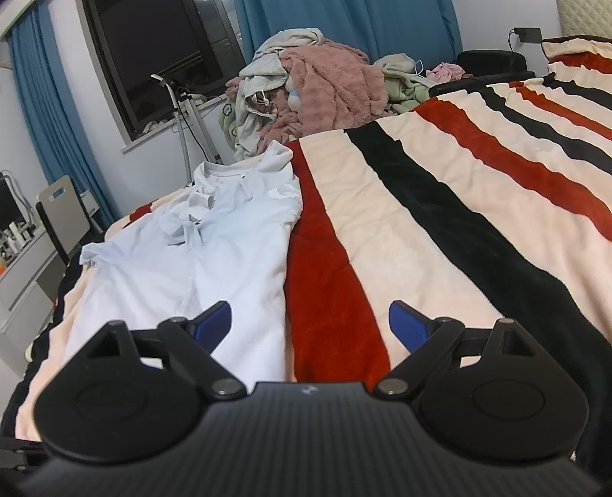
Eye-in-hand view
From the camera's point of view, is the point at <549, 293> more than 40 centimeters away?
no
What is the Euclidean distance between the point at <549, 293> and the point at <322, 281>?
around 24.8 centimeters
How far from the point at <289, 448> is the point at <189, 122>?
around 167.0 centimeters
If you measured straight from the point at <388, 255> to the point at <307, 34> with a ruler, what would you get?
around 129.8 centimeters
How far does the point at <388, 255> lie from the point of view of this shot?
around 32.8 centimeters
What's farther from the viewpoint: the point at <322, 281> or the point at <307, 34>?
the point at <307, 34>
